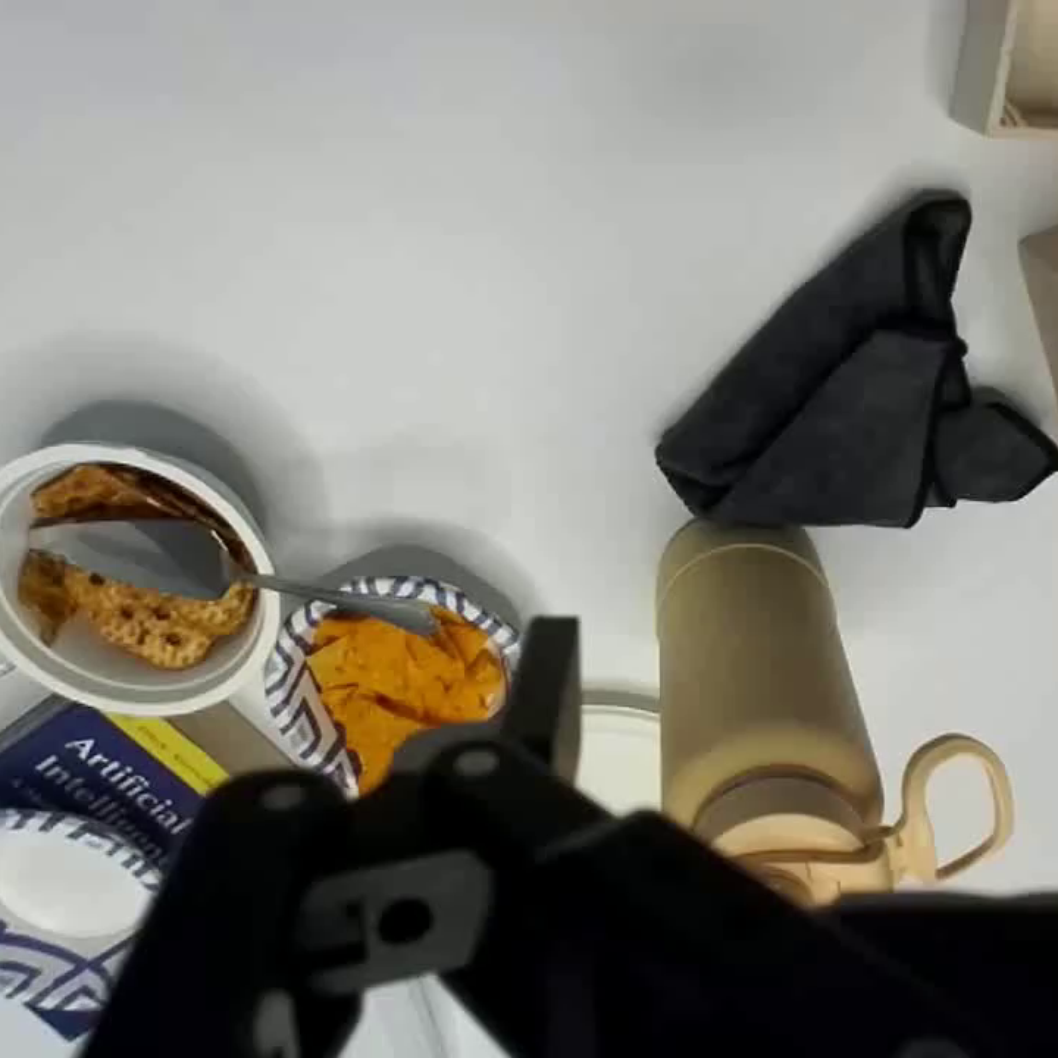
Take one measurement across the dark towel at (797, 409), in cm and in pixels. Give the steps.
Physical span ≈ 16.0 cm
Edges: (659, 462), (965, 347)
Span in pixels = √((965 − 659)² + (462 − 347)²) = 327 px
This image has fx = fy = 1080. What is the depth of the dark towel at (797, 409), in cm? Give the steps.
Distance from the camera = focal length × physical span / span in pixels = 1080 × 16.0 / 327 = 52.8 cm
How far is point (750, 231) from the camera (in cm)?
51.8
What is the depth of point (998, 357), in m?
0.548
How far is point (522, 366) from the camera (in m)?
0.550
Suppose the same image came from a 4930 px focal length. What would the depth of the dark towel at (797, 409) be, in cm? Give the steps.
Distance from the camera = focal length × physical span / span in pixels = 4930 × 16.0 / 327 = 241.2 cm
